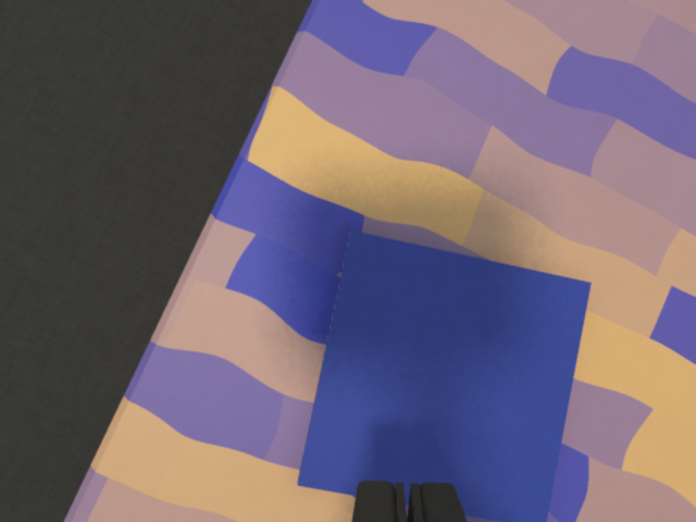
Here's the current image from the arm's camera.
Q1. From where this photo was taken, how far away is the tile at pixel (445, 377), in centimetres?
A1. approximately 13.3 cm

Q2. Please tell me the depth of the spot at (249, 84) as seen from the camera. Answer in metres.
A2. approximately 0.783 m

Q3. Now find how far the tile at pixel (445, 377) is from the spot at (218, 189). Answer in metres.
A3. approximately 0.686 m

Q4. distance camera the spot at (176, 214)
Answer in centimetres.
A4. approximately 76.9 cm

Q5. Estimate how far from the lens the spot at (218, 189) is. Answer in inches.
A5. approximately 30.5 in

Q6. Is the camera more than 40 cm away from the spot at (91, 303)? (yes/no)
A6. yes

